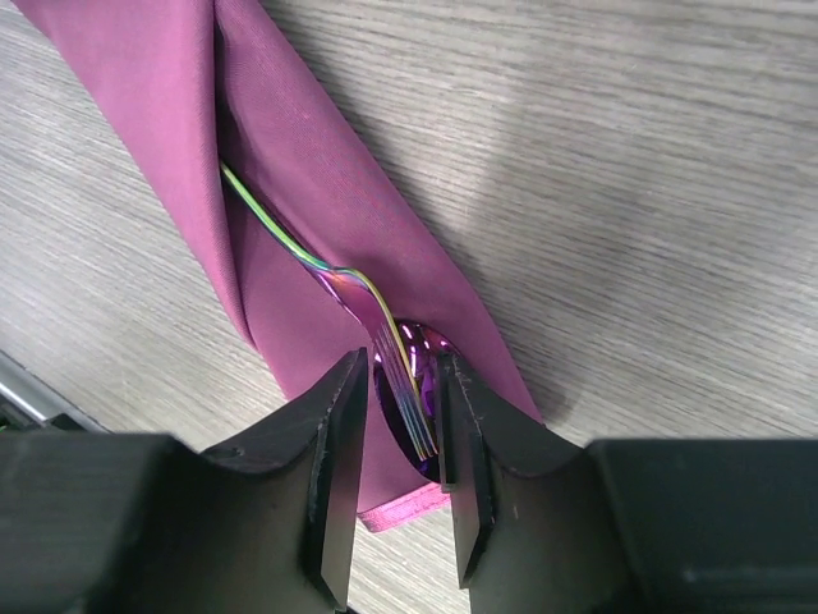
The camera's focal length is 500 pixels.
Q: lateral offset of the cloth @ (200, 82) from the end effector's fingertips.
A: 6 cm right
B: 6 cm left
B
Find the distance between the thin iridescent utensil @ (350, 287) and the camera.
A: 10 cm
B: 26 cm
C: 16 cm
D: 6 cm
C
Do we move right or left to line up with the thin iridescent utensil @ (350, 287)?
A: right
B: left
B
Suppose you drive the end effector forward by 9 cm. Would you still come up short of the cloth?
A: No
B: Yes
A
